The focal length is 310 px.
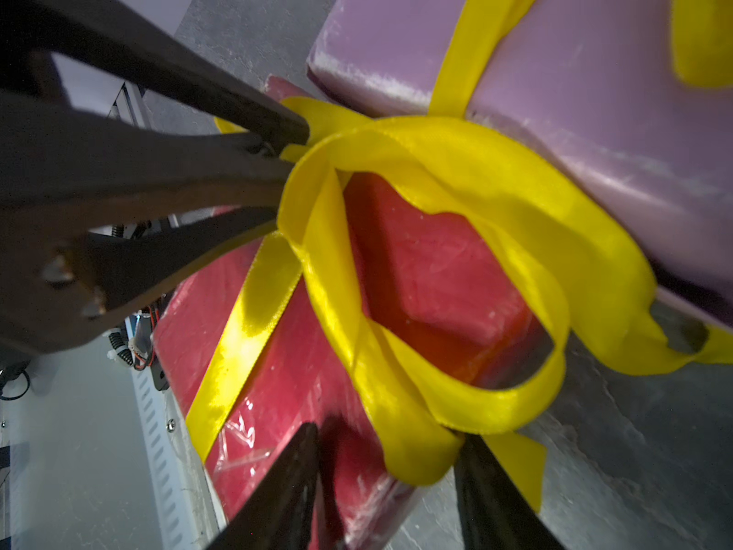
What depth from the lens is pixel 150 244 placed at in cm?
9.8

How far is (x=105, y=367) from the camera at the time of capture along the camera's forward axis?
14.41 inches

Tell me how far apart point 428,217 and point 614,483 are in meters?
0.12

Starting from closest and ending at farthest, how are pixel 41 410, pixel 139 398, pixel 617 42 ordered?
pixel 617 42
pixel 139 398
pixel 41 410

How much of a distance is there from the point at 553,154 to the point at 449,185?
0.02 metres

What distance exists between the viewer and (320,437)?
9.4 cm

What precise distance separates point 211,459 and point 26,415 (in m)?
0.61

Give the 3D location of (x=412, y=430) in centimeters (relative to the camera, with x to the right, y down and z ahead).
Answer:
(1.2, 3.5, 7.6)

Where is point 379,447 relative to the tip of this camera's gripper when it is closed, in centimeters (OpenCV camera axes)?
(-0.2, -0.5, -1.3)

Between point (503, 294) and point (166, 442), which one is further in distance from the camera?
point (166, 442)

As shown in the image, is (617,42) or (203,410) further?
(203,410)

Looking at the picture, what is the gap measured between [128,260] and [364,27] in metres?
0.10

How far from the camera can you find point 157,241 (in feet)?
0.32

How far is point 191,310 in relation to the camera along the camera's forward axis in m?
0.14

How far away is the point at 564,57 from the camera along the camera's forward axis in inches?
2.58

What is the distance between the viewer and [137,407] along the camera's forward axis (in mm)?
317

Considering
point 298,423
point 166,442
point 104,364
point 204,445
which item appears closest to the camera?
point 298,423

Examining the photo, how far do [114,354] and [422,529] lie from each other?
0.35 metres

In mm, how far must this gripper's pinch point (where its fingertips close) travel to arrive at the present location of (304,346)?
38

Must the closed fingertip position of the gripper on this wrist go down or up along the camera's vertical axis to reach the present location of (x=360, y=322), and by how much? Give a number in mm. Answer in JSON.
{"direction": "up", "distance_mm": 36}

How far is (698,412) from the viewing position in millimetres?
99

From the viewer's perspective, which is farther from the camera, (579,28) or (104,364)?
(104,364)

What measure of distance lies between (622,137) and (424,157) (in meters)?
0.04

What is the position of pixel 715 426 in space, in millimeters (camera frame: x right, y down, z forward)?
(116, 47, 97)

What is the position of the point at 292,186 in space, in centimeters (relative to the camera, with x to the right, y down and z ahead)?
(-2.1, -2.4, 8.8)

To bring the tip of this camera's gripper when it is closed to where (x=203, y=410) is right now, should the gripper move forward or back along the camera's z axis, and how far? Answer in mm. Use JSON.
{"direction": "forward", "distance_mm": 28}

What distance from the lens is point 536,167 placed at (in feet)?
0.21
